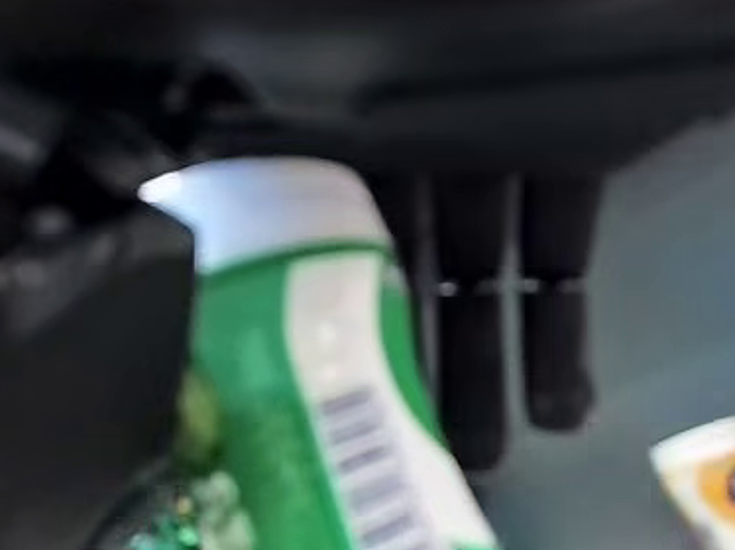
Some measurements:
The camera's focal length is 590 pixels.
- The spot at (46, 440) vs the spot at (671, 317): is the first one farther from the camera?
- no
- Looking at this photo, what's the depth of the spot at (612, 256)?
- about 44.9cm
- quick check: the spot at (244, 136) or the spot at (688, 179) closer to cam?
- the spot at (244, 136)
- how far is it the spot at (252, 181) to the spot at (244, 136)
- about 0.9cm
